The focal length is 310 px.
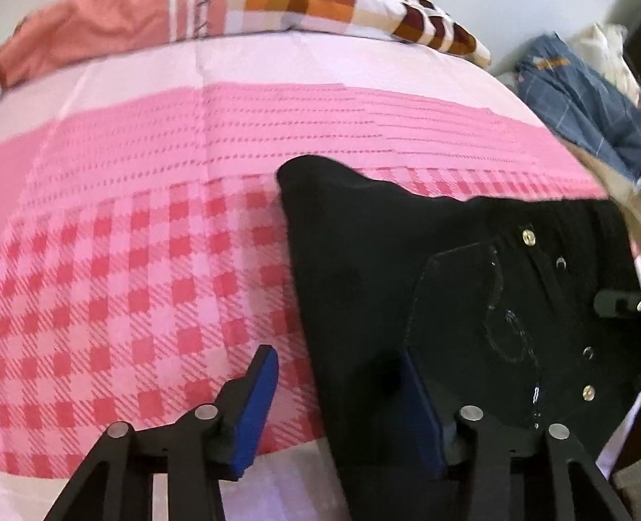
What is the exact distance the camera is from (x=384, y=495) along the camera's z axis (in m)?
0.091

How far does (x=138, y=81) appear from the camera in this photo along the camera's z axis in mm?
223

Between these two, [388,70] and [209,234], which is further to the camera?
[388,70]

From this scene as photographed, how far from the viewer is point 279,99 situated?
0.233 meters

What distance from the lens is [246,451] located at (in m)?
0.068

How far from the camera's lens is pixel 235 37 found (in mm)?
310

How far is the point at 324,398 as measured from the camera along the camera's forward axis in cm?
11.1

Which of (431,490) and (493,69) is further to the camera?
(493,69)

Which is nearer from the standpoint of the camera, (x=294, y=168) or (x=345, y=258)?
(x=345, y=258)

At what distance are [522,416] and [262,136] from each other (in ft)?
0.761

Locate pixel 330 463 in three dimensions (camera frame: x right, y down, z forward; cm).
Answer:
(0.3, 8.4, 10.8)

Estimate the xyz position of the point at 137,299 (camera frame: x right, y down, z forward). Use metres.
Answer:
(-0.087, 0.017, 0.127)

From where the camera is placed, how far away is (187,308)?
132 millimetres

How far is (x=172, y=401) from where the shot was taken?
109 millimetres

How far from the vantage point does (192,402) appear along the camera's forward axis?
111 mm

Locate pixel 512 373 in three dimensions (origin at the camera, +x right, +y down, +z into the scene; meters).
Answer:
(0.097, 0.057, 0.127)

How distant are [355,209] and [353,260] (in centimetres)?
2.9

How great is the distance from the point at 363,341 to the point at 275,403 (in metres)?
0.046

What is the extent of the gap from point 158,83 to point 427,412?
1.022 ft

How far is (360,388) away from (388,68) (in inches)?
14.54

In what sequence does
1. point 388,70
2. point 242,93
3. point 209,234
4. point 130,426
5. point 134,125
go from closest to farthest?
point 130,426 < point 209,234 < point 134,125 < point 242,93 < point 388,70

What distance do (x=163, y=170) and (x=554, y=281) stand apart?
0.834 ft

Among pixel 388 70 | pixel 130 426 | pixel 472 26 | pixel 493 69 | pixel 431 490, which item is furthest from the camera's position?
pixel 493 69
